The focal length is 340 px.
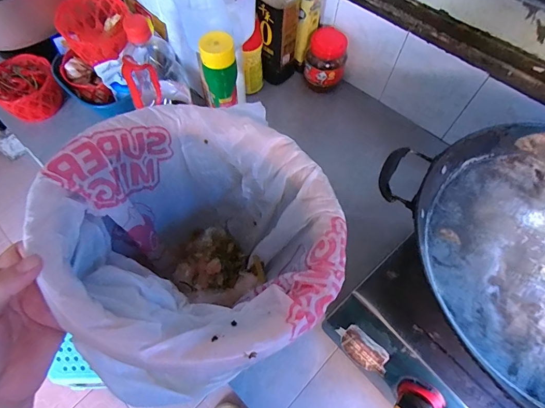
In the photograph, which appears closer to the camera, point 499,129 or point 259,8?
point 499,129

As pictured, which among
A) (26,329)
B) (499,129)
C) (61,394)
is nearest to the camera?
(26,329)

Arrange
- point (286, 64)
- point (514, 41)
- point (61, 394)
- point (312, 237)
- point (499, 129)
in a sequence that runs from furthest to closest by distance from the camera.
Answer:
point (61, 394) → point (286, 64) → point (514, 41) → point (499, 129) → point (312, 237)

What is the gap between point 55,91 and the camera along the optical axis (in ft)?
2.191

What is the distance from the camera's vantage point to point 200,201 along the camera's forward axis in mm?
459

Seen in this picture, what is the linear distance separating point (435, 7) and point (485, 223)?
15.04 inches

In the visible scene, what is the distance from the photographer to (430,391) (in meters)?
0.427

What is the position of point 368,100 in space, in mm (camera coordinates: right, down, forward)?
(203, -221, 750)

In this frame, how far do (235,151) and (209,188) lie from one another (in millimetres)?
77

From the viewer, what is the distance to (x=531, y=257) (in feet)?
1.320

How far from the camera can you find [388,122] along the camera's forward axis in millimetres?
724

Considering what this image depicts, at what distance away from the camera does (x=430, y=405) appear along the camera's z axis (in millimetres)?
421

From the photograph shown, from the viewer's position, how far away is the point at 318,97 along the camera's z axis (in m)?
0.756

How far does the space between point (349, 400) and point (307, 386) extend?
61 mm

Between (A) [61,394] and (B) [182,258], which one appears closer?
(B) [182,258]

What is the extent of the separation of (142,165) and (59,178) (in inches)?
4.03

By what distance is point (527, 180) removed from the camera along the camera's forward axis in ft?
1.470

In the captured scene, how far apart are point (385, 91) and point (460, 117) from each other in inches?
6.02

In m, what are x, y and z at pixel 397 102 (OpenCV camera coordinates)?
(0.251, -0.206, 0.716)

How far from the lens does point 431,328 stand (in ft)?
1.430

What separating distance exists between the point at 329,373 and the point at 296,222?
26.9 centimetres

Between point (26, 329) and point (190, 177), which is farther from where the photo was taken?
point (190, 177)

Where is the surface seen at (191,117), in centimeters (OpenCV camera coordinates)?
(-9.2, -9.7, 38.1)
